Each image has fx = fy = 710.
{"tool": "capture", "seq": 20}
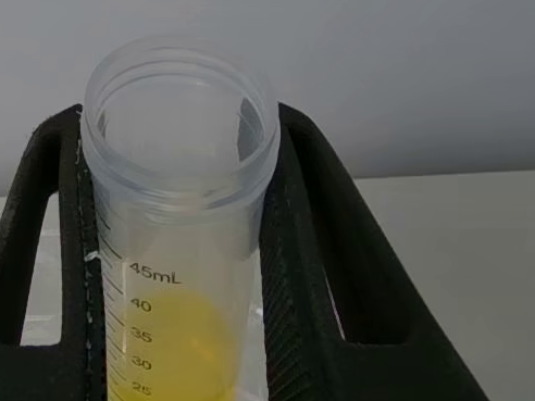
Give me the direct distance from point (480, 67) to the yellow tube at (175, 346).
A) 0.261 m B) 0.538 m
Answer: A
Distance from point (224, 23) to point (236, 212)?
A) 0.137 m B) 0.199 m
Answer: B
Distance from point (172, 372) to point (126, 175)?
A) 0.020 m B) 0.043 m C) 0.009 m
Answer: B
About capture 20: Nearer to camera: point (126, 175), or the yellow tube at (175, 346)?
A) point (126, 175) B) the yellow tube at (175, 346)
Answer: A
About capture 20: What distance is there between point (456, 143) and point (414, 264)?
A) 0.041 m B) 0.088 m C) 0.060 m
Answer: B
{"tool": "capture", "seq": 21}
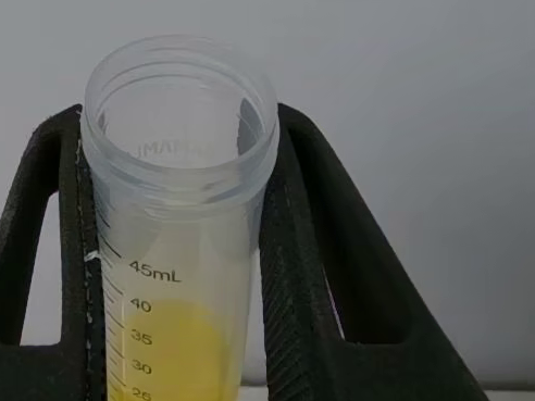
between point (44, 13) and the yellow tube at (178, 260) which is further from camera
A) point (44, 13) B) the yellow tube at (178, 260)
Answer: A
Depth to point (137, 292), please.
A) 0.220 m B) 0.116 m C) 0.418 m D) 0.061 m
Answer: B
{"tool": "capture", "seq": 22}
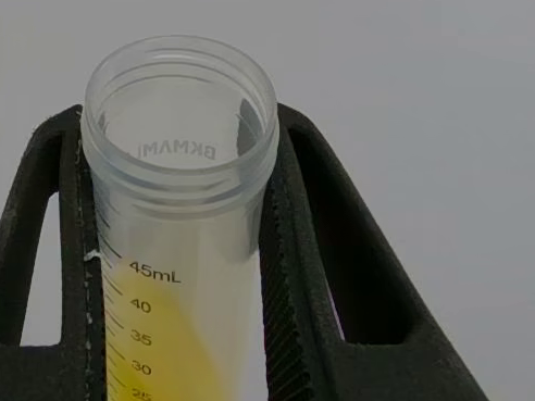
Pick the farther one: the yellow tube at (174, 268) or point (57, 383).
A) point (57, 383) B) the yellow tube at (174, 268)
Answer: B
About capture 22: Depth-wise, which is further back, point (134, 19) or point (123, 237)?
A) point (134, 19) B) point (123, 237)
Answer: A
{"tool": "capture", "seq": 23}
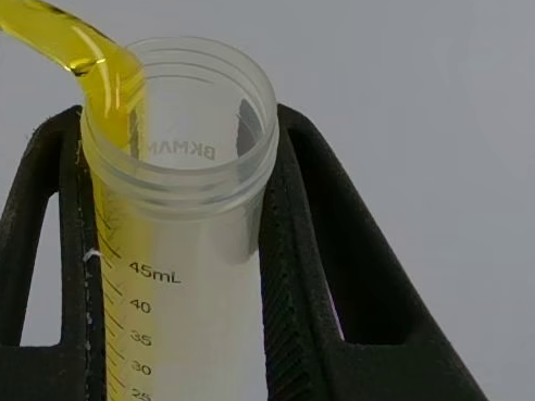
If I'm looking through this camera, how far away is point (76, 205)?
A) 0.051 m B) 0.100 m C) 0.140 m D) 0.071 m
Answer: C
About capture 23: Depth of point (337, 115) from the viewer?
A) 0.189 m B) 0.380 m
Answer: B
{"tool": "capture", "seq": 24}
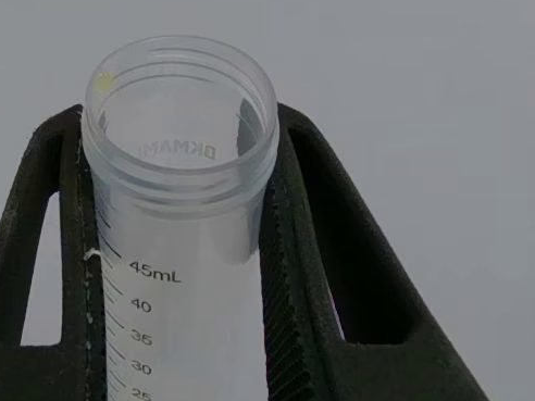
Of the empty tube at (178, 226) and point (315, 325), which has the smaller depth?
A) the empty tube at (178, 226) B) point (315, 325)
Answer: B
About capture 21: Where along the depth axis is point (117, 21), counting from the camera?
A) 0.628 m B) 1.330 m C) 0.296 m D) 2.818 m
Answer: C
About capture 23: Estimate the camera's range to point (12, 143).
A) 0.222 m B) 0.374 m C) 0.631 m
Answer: B
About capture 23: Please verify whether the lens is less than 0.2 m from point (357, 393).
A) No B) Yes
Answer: B
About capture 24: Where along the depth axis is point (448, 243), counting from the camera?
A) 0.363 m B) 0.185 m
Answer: A
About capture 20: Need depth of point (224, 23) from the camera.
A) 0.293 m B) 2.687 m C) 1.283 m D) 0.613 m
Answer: A
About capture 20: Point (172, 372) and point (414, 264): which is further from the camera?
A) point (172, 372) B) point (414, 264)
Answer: B
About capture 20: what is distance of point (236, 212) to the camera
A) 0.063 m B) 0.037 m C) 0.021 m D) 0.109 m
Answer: D
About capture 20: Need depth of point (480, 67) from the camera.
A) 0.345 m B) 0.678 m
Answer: A
